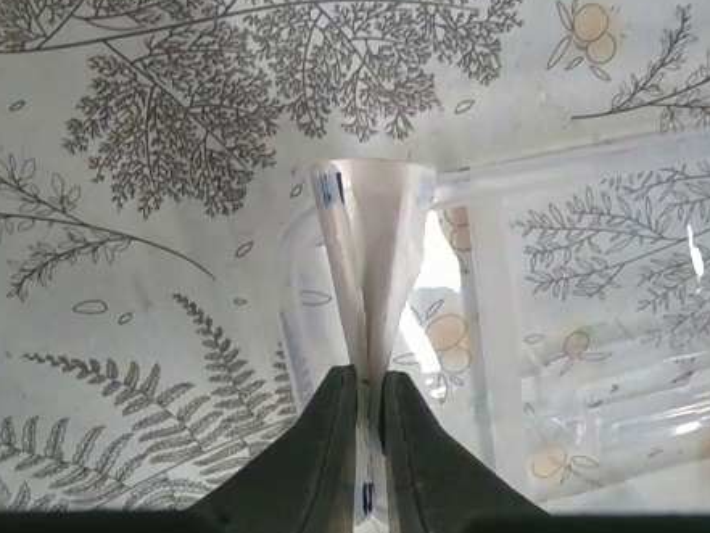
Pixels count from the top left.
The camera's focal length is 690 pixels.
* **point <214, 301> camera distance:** 0.193m
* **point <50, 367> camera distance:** 0.191m
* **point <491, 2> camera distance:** 0.182m
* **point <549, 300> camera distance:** 0.209m
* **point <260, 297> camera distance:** 0.195m
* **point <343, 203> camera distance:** 0.145m
